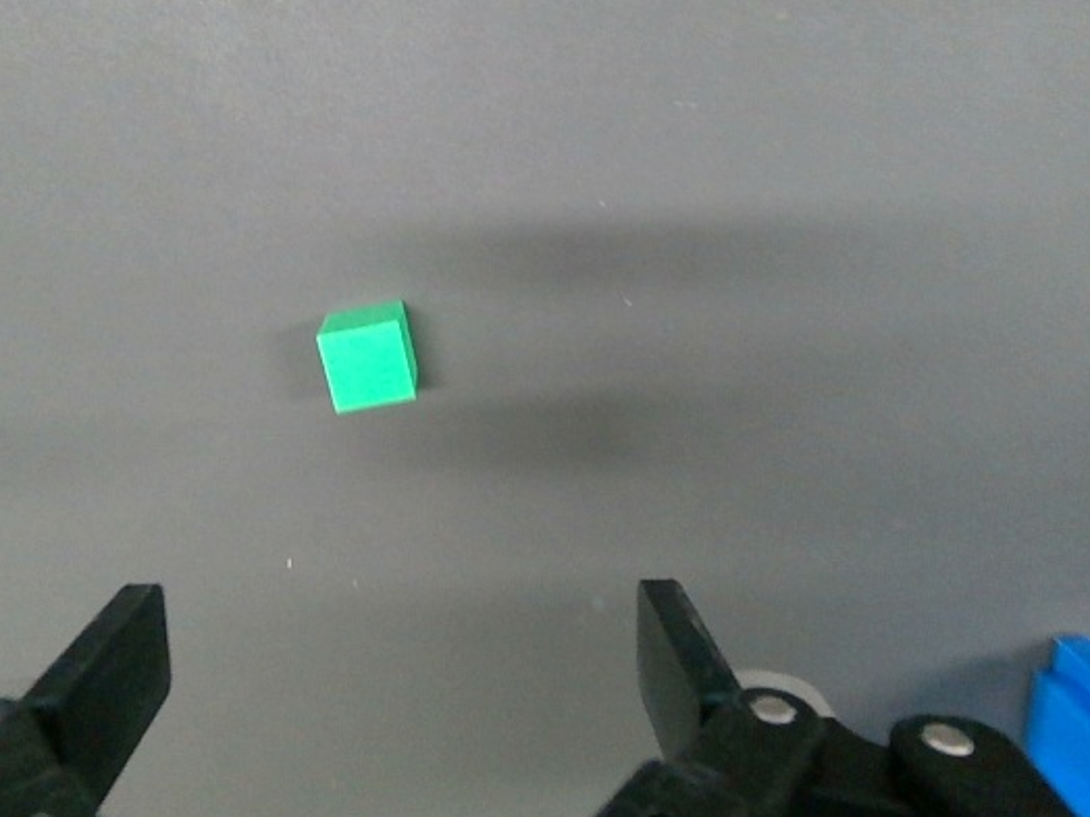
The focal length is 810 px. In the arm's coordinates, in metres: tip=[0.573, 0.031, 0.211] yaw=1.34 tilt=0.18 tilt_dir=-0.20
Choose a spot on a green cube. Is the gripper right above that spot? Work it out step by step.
Green cube: at (369, 358)
Spot straight below the gripper: (430, 341)
Gap right in the picture ≈ -0.025 m
Gap up in the picture ≈ 0.002 m
Picture right, in the arm's axes = (cos(yaw), sin(yaw)) = (cos(1.34), sin(1.34)) = (0.229, 0.973)
Picture up, in the arm's axes = (-sin(yaw), cos(yaw)) = (-0.973, 0.229)
Move = gap right × picture right + gap up × picture up = -0.025 × (0.229, 0.973) + 0.002 × (-0.973, 0.229) = (-0.008, -0.024) m
New position = tip + move = (0.573, 0.031) + (-0.008, -0.024) = (0.565, 0.007) m
Distance to move = √((-0.008)² + (-0.024)²) = 0.025 m
Lined up (within 0.02 m)? 0.025 ≥ 0.02, so no
